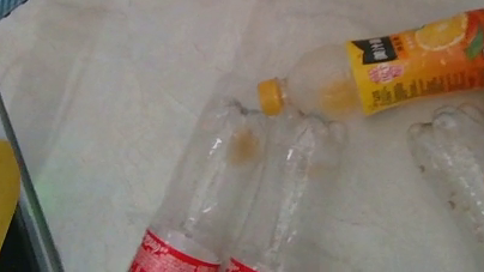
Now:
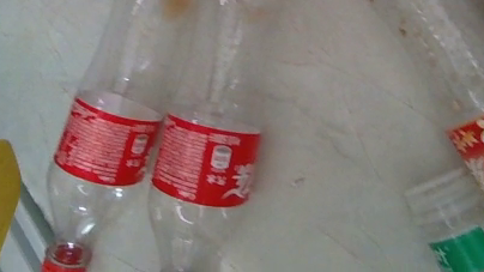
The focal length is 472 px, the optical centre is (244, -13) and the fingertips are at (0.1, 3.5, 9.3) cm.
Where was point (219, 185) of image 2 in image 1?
out of view
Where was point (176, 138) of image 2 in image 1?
out of view
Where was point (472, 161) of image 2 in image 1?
out of view
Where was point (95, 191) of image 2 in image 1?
out of view
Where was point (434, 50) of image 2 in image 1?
[482, 226]
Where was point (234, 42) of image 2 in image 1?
[296, 195]
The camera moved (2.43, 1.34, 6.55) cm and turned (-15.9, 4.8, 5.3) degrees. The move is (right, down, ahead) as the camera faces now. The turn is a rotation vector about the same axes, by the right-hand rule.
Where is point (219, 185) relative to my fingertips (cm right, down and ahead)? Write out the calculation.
In image 1: out of view, so can't triangulate
Depth by eye: about 28.0 cm
Right of the camera = (x - centre x) * depth / focal length = (219 - 244) * 28.0 / 472 = -1.5 cm
Down from the camera = (y - centre y) * depth / focal length = (185 - (-13)) * 28.0 / 472 = 11.7 cm
From the fingertips = (right, down, depth) - fingertips = (-1.5, 11.7, 28.0) - (0.1, 3.5, 9.3) = (-1.6, 8.2, 18.7) cm
Between the fingers? no
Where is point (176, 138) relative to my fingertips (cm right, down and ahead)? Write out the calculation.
In image 1: out of view, so can't triangulate
Depth by eye: about 28.9 cm
Right of the camera = (x - centre x) * depth / focal length = (176 - 244) * 28.9 / 472 = -4.2 cm
Down from the camera = (y - centre y) * depth / focal length = (138 - (-13)) * 28.9 / 472 = 9.2 cm
From the fingertips = (right, down, depth) - fingertips = (-4.2, 9.2, 28.9) - (0.1, 3.5, 9.3) = (-4.3, 5.7, 19.6) cm
Between the fingers? no
